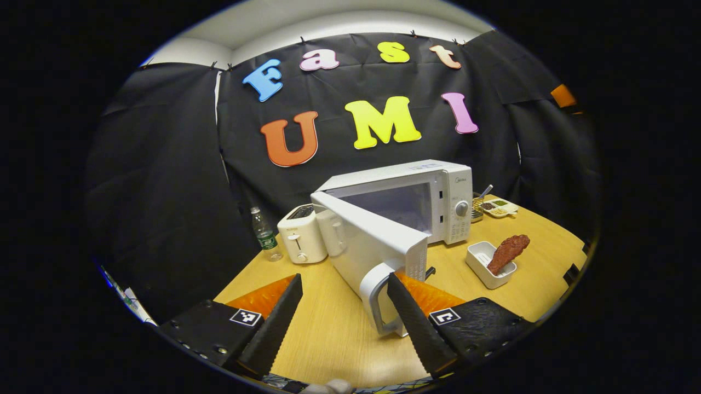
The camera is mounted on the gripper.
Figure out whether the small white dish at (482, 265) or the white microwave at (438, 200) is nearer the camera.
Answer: the small white dish
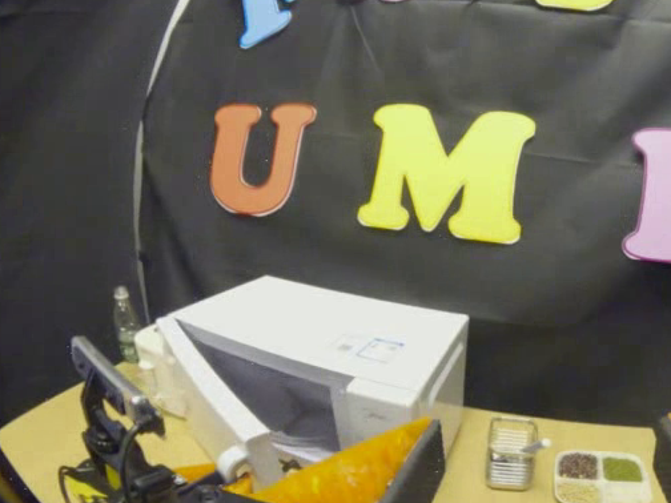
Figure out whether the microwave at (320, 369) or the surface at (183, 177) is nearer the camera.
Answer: the microwave at (320, 369)
